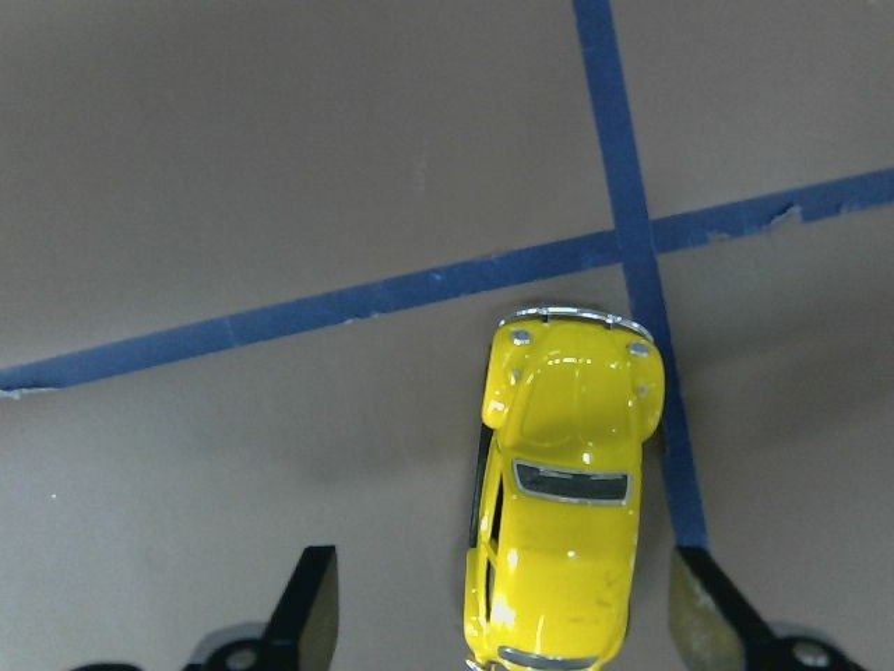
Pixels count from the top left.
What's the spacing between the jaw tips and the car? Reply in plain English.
The distance from the fingertips to the car is 4.5 cm.

